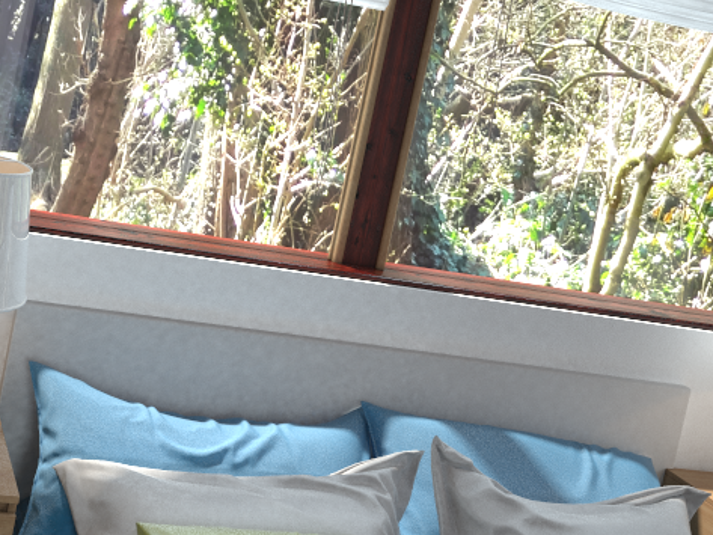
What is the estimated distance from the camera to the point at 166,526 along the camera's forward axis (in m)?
2.67

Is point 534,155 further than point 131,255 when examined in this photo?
Yes

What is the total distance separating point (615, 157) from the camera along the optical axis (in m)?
3.73

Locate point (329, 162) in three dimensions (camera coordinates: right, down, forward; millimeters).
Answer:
(-71, -277, 3441)

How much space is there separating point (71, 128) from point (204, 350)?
635 mm

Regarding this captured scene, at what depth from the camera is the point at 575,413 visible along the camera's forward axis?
3663 mm

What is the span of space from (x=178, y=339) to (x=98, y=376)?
210 mm

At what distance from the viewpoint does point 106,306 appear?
3177 mm

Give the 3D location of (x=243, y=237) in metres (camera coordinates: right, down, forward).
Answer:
(-0.29, -0.08, 3.41)

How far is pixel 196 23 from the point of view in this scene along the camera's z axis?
3231mm

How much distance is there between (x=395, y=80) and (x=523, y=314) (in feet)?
2.34

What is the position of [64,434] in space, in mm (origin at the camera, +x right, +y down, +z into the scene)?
(-647, 367, 2921)

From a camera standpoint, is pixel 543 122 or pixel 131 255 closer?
pixel 131 255

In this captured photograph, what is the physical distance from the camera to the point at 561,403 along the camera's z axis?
11.9 ft

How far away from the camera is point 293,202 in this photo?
11.3ft

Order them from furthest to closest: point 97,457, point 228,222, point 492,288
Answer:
point 492,288 → point 228,222 → point 97,457

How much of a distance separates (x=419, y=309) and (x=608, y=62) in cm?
88

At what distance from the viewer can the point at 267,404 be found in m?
3.34

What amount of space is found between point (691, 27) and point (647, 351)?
904 mm

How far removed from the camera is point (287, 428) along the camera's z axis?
3200 millimetres

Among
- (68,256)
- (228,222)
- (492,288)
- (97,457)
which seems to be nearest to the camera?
(97,457)

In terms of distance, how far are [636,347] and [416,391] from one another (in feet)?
2.20
